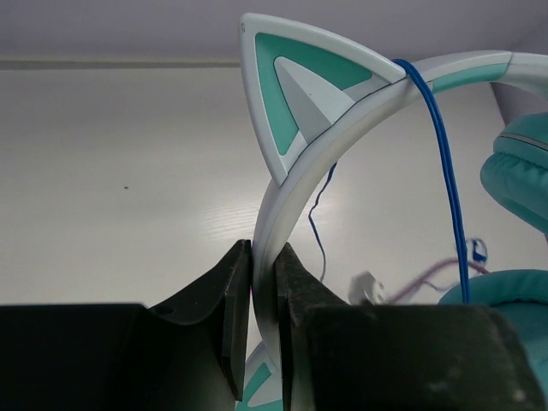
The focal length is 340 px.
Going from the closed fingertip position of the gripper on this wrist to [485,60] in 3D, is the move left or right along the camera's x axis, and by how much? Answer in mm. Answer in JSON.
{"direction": "right", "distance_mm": 70}

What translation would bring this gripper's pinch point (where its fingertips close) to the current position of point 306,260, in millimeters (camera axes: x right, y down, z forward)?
(57, 68, 414)

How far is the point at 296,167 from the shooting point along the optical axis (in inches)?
4.37

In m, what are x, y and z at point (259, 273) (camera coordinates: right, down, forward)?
(-0.006, 0.023, 0.124)

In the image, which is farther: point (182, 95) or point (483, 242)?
point (483, 242)

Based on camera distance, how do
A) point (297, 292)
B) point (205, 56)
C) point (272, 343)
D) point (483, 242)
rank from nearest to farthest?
point (297, 292) → point (272, 343) → point (205, 56) → point (483, 242)

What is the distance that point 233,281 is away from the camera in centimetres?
9.6

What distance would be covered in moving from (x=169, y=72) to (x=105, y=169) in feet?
0.675

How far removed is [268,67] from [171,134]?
49.2cm

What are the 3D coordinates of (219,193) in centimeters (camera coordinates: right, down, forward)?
(-9.4, -2.8, 55.3)

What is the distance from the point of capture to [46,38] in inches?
19.30

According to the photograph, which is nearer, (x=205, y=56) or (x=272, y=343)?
(x=272, y=343)

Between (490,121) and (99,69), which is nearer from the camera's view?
(99,69)

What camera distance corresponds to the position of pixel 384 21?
1.952 ft

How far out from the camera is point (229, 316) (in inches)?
3.21

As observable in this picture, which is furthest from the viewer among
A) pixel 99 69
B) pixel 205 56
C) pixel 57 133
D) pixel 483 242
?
pixel 483 242

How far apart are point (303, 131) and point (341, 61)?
24 millimetres

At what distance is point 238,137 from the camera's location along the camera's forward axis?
0.586 meters

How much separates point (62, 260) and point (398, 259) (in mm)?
544

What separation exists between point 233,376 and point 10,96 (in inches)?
24.07

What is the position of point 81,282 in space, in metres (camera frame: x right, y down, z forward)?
(-0.274, 0.101, 0.468)

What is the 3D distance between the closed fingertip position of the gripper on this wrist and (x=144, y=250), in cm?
40.2

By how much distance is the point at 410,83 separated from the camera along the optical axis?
0.103 metres

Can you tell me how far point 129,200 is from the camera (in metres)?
0.512

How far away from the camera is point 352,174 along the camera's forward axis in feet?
2.062

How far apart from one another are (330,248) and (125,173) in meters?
0.357

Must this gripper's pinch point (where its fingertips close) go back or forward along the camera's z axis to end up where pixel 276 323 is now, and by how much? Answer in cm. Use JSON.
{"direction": "back", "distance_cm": 2.0}
